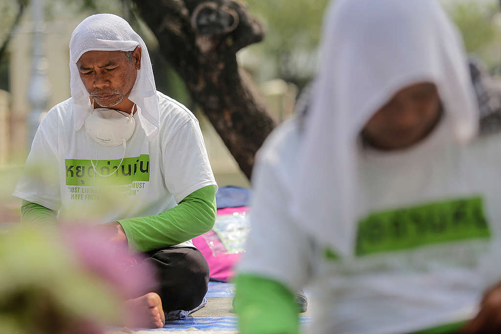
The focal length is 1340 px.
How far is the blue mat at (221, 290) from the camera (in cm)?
804.7
